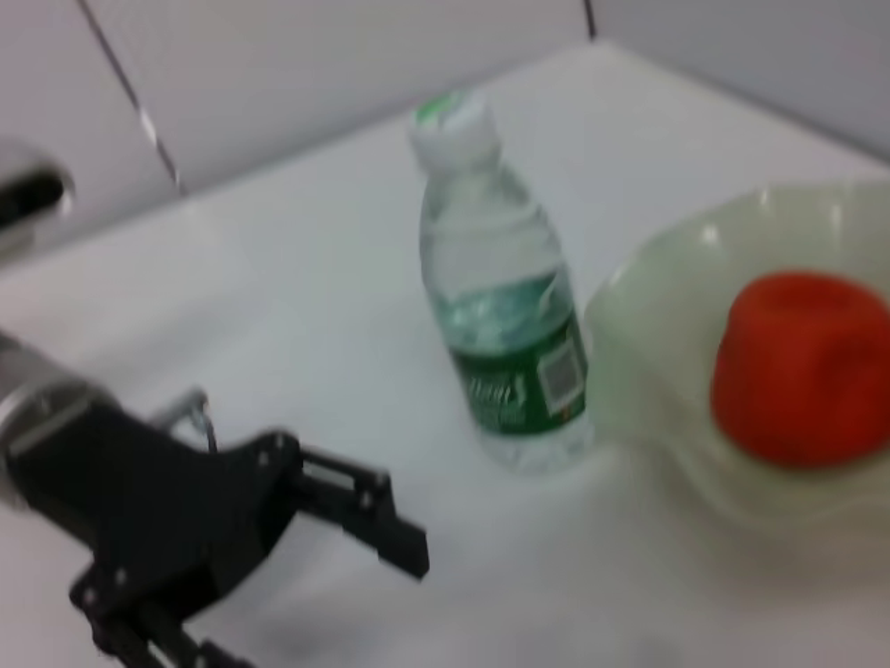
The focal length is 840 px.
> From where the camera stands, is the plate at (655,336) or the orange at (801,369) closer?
That would be the orange.
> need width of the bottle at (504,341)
About 5.7 centimeters.
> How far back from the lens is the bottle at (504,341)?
Close to 33.6 centimeters.
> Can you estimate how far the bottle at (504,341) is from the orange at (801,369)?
I'd say 11.5 centimeters.
